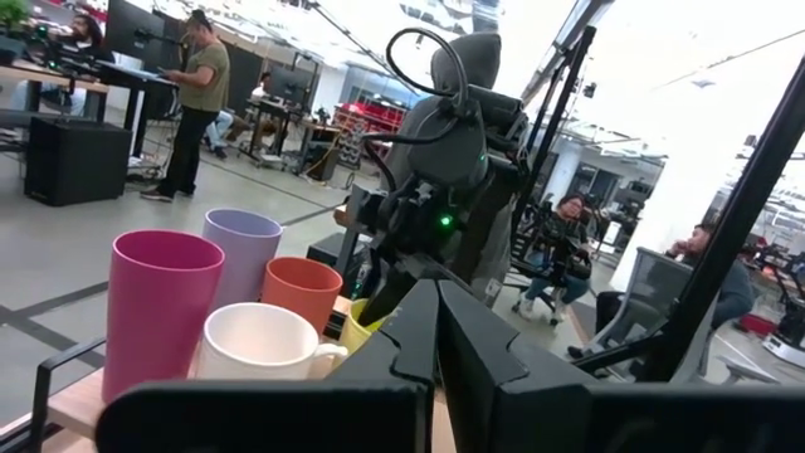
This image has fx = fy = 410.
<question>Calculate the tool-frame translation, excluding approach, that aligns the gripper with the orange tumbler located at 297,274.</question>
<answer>12.8cm left, then 14.1cm down</answer>
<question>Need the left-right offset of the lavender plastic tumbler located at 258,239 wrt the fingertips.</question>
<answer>15.5cm left</answer>
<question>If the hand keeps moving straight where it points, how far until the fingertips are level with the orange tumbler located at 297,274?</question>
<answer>30.1cm</answer>
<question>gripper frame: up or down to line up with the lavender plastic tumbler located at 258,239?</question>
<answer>down</answer>
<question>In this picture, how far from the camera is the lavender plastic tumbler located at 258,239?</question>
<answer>39.8cm</answer>
